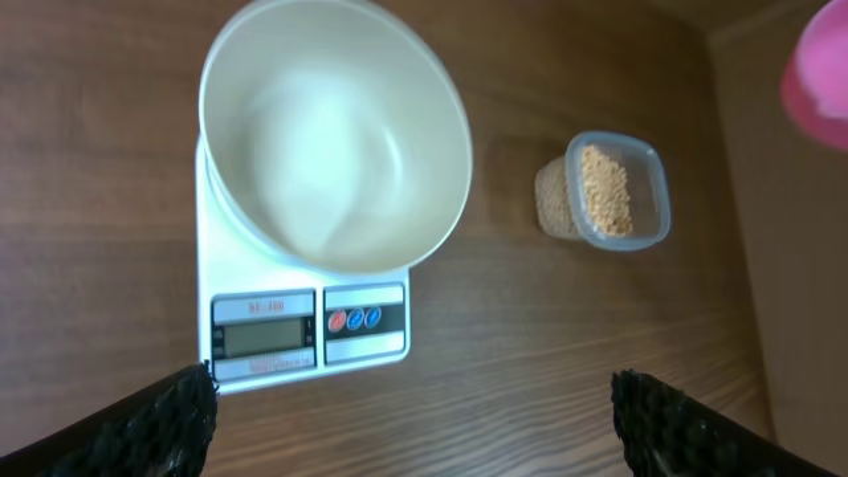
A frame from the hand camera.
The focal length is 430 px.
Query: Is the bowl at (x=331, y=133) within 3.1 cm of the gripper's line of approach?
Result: No.
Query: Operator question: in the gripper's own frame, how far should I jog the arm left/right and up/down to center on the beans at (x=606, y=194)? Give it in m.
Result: The gripper should go 0.196 m right and 0.088 m down.
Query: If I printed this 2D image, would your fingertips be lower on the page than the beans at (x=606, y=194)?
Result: Yes.
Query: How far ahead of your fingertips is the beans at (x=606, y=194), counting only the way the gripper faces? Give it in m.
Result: Close to 0.368 m.
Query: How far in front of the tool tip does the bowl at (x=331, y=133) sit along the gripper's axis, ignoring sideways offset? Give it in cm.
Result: 23.5 cm.
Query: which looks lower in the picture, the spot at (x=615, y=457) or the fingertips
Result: In the picture, the spot at (x=615, y=457) appears lower than the fingertips.
